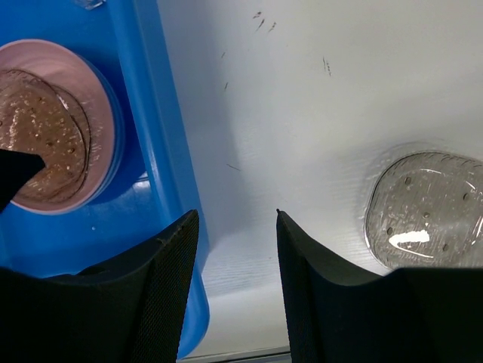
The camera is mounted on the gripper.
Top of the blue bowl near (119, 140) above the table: 3.9cm.
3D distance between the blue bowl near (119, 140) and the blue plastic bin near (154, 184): 14.5cm.
